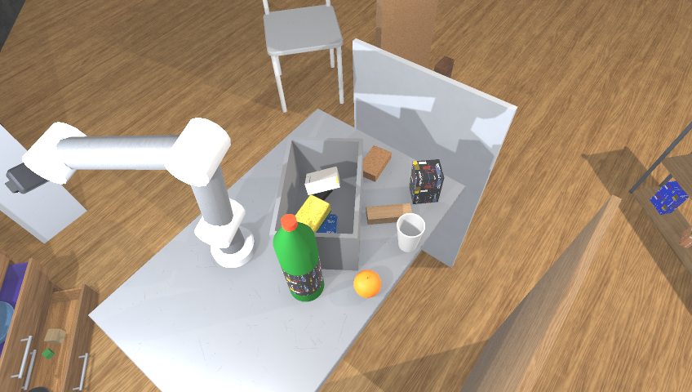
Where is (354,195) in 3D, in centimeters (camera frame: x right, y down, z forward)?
(2.5, -0.1, 119.5)

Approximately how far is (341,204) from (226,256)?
1.123ft

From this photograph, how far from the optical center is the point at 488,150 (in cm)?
135.5

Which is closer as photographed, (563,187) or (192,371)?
(192,371)

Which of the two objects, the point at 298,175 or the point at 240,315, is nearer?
the point at 240,315

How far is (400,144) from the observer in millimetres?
1622

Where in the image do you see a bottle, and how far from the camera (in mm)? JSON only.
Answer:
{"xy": [299, 259], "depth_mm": 832}

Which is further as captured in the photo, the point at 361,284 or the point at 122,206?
the point at 122,206

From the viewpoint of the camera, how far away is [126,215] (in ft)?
7.513

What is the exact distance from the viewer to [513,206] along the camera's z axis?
2.235 meters

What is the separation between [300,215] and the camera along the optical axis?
1.023 m

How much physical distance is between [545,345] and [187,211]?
6.522 ft

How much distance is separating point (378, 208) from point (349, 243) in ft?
0.713

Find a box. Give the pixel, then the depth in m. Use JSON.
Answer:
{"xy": [426, 181], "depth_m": 1.089}

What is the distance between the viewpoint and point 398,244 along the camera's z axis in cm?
109.4

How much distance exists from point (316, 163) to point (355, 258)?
31.6 centimetres

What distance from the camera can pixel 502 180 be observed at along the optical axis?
2337 mm

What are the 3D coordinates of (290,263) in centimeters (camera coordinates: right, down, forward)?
(-11.2, 13.7, 84.5)

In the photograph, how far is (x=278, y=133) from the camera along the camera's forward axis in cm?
260.5

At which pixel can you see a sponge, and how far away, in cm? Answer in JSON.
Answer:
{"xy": [313, 212], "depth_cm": 102.5}
